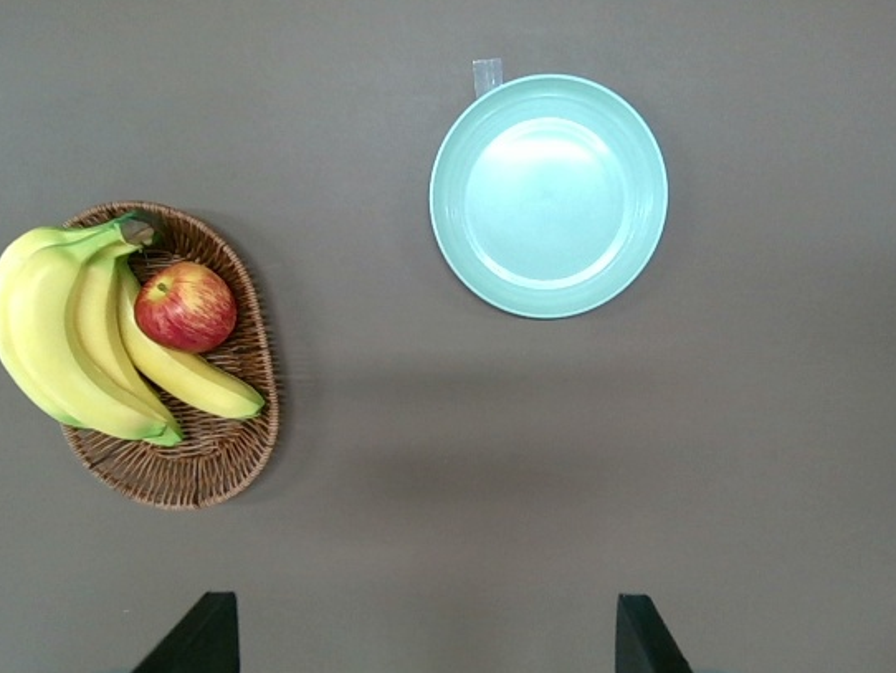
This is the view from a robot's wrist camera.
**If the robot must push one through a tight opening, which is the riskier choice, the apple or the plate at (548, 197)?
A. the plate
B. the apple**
A.

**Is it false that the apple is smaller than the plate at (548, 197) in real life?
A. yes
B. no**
B.

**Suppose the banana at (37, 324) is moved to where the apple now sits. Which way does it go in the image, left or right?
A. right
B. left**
A.

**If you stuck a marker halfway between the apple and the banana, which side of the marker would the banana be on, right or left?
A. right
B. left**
B.

